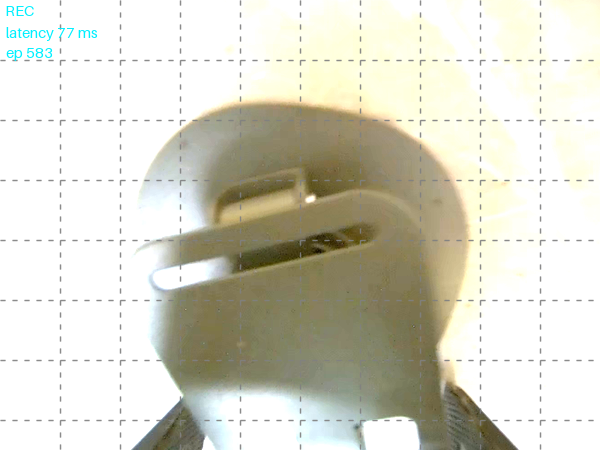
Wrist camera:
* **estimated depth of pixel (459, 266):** 8 cm
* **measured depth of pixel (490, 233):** 7 cm
